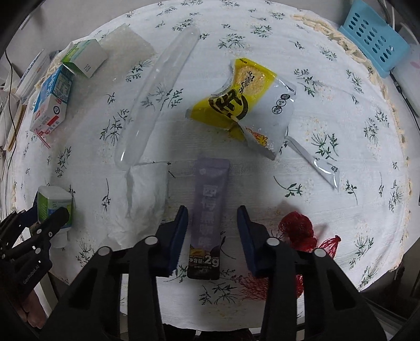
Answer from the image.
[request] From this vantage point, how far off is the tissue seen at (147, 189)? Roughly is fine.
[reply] 13 cm
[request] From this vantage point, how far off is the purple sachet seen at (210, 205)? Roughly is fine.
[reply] 13 cm
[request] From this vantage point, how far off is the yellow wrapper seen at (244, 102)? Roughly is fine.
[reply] 14 cm
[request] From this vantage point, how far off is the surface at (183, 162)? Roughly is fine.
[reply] 14 cm
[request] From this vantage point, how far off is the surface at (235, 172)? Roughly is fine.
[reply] 13 cm
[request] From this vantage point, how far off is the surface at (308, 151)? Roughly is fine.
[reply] 13 cm
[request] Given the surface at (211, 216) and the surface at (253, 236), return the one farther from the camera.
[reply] the surface at (211, 216)
